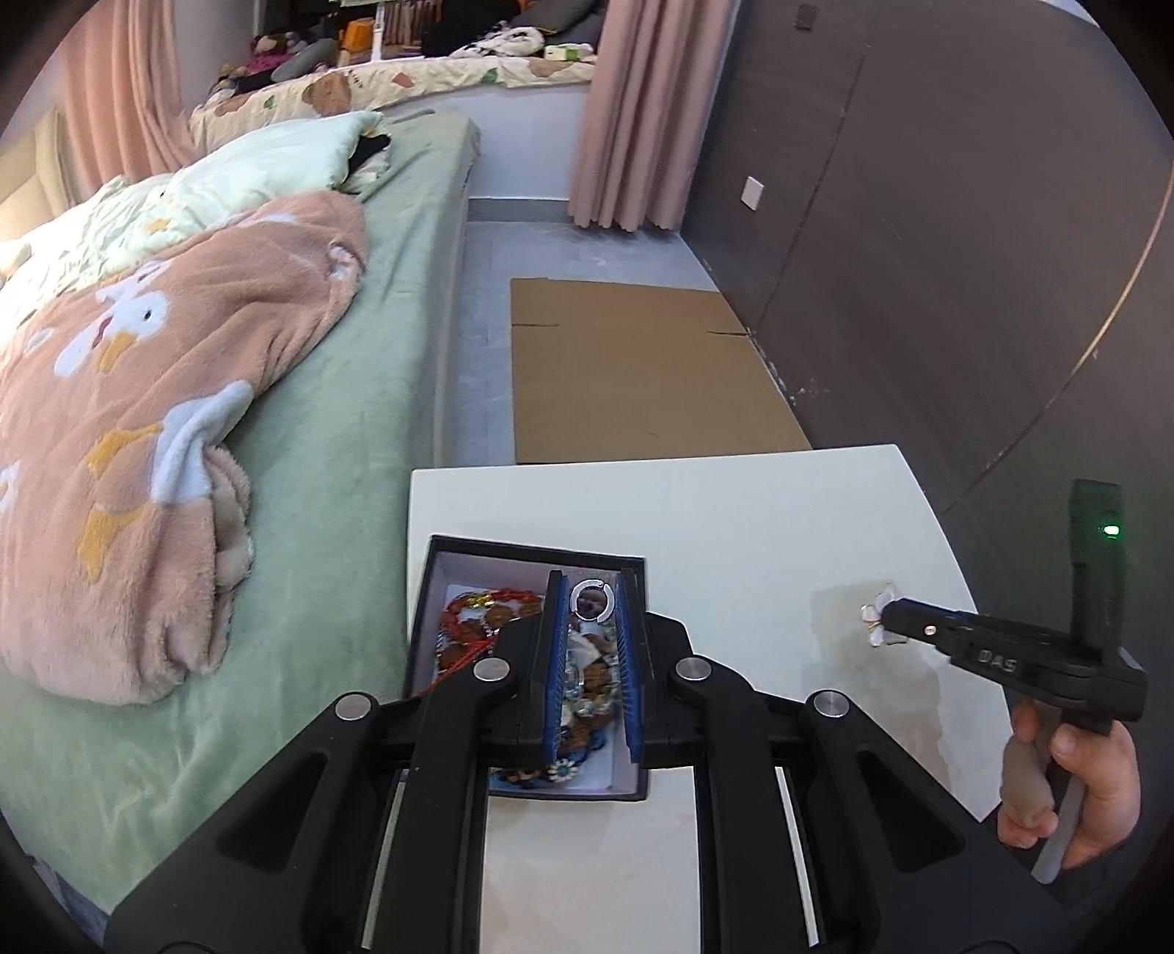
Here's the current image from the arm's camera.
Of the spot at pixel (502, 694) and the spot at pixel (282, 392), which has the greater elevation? spot at pixel (502, 694)
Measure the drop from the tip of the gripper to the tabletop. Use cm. 12.9
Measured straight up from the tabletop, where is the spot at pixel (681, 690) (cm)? 17.9
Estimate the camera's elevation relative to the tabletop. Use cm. 25.4
